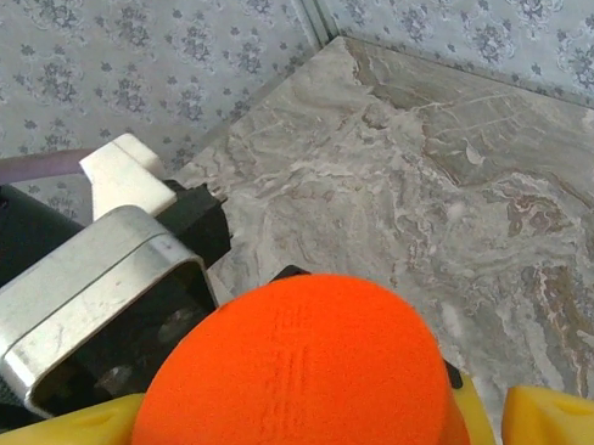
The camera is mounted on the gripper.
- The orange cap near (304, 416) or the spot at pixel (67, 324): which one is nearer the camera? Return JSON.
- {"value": "orange cap near (304, 416)"}
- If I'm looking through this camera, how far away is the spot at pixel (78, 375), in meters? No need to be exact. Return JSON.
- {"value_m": 0.10}
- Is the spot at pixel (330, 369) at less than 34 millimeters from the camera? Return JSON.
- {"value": false}
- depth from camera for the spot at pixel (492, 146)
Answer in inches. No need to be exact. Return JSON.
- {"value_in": 18}
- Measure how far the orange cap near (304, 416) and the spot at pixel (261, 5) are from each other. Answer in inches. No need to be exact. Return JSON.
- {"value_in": 28}
